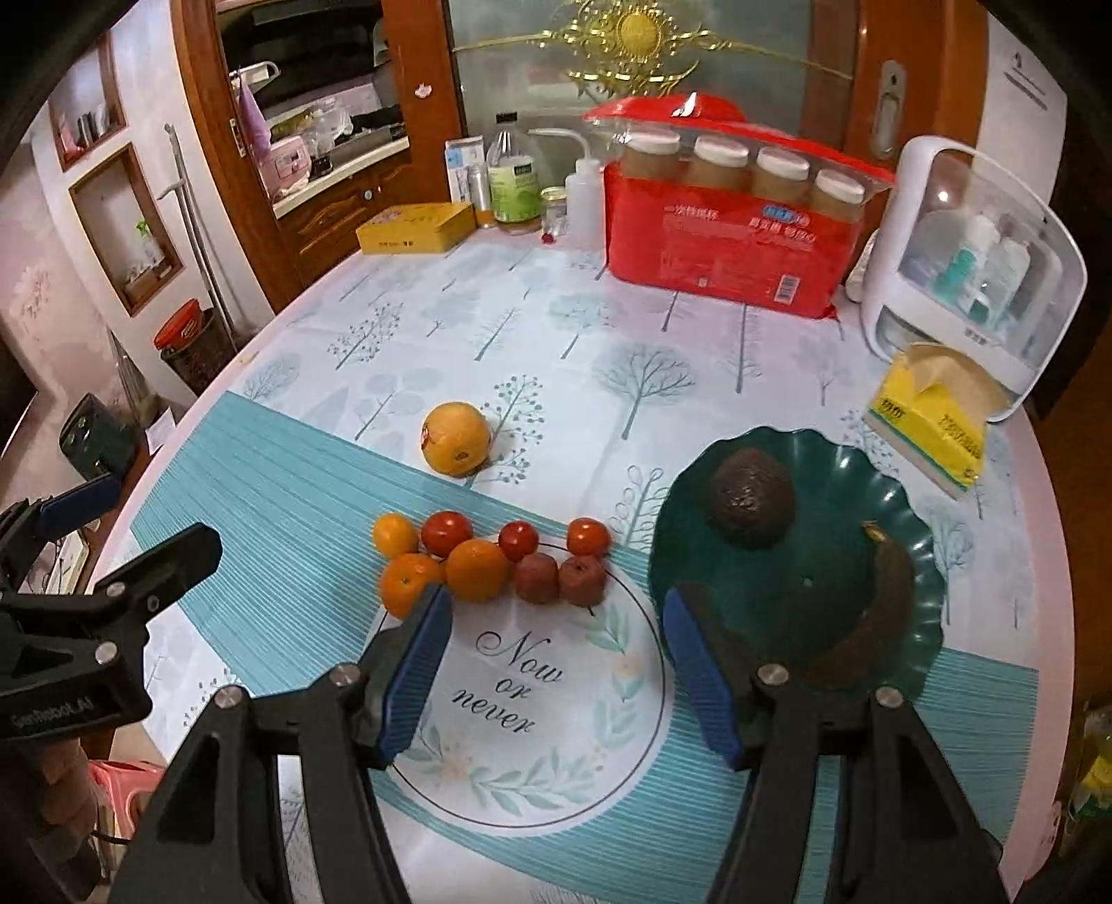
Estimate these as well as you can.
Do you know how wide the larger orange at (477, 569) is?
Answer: Probably around 40 millimeters.
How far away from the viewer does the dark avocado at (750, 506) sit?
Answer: Maybe 235 millimeters.
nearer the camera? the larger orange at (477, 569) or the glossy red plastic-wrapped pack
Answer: The larger orange is closer to the camera.
